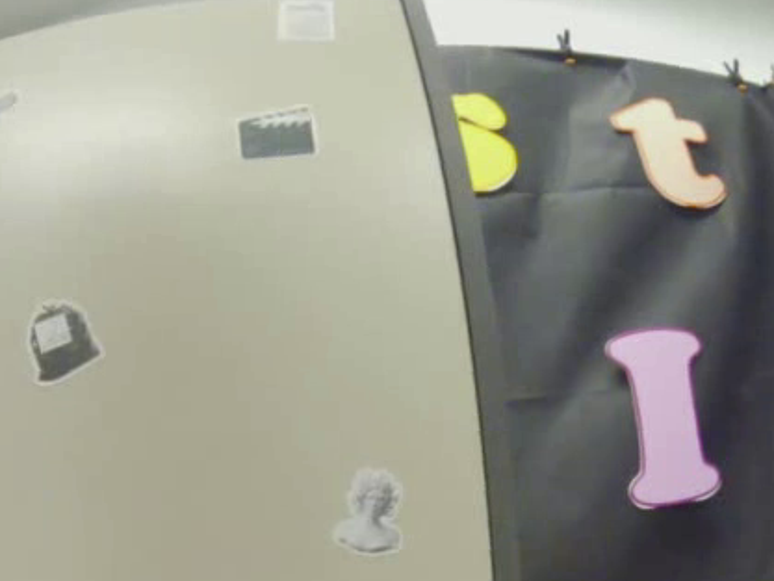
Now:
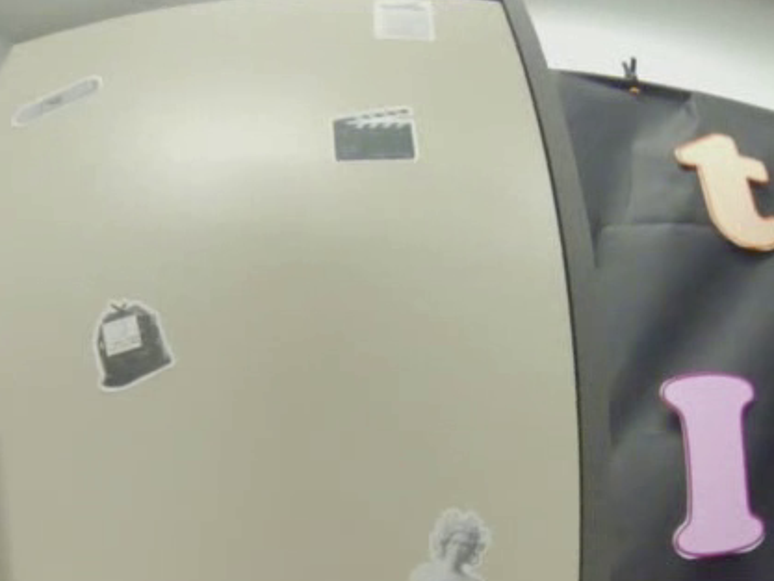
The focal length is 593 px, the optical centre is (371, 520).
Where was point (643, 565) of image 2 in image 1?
[599, 516]
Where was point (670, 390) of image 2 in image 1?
[616, 347]
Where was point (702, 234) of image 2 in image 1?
[641, 196]
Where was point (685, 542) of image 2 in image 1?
[641, 493]
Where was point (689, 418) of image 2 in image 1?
[636, 373]
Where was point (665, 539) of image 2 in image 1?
[620, 491]
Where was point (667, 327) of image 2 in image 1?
[610, 287]
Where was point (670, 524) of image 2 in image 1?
[625, 476]
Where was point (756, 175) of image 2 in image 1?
[694, 136]
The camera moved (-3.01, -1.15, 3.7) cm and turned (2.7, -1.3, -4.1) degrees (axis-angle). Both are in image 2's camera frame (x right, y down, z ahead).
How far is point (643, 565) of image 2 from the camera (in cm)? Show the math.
Match in image 1: (599, 516)
Lens distortion: too large to triangulate
Estimated depth ≈ 76.8 cm
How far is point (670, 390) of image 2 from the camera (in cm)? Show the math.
Match in image 1: (616, 347)
Lens distortion: too large to triangulate
Estimated depth ≈ 75.1 cm
